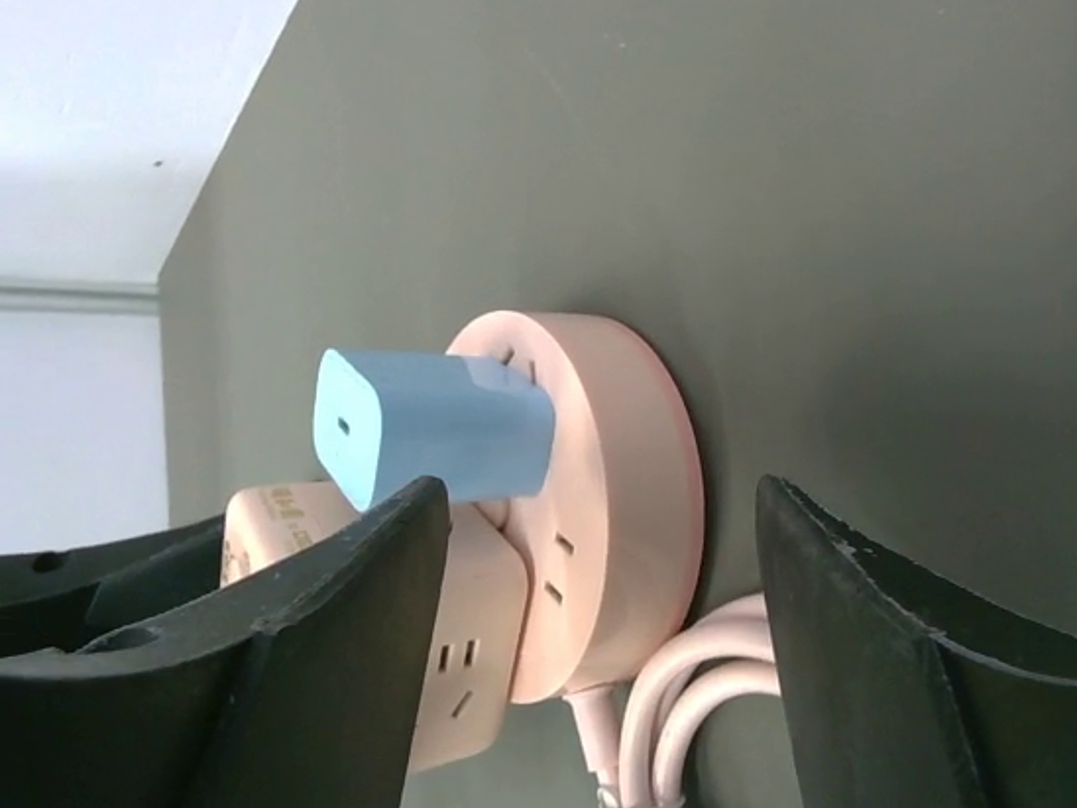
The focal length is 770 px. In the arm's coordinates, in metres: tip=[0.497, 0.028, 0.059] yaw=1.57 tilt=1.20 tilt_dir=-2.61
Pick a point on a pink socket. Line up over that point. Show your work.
Pink socket: pixel (623, 402)
Going straight down, the gripper lands at: (747, 484)
Error right in the image ≈ -0.017 m
Error up in the image ≈ 0.018 m
Image right, in the arm's axes = (cos(yaw), sin(yaw)) = (cos(1.57), sin(1.57)) = (0.001, 1.000)
Image up, in the arm's axes = (-sin(yaw), cos(yaw)) = (-1.000, 0.001)
Move = error right × image right + error up × image up = -0.017 × (0.001, 1.000) + 0.018 × (-1.000, 0.001) = (-0.018, -0.017) m
Target = tip + move = (0.497, 0.028) + (-0.018, -0.017) = (0.479, 0.011) m
Distance to move = √((-0.018)² + (-0.017)²) = 0.025 m
Lined up to begin with (within 0.02 m)? 0.025 ≥ 0.02, so no
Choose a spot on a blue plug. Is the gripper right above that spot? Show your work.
Blue plug: pixel (437, 425)
Going straight down, the gripper lands at: (747, 484)
Error right in the image ≈ -0.032 m
Error up in the image ≈ 0.013 m
Image right, in the arm's axes = (cos(yaw), sin(yaw)) = (cos(1.57), sin(1.57)) = (0.001, 1.000)
Image up, in the arm's axes = (-sin(yaw), cos(yaw)) = (-1.000, 0.001)
Move = error right × image right + error up × image up = -0.032 × (0.001, 1.000) + 0.013 × (-1.000, 0.001) = (-0.013, -0.032) m
Target = tip + move = (0.497, 0.028) + (-0.013, -0.032) = (0.484, -0.004) m
Distance to move = √((-0.013)² + (-0.032)²) = 0.035 m
Lined up (within 0.02 m)? 0.035 ≥ 0.02, so no
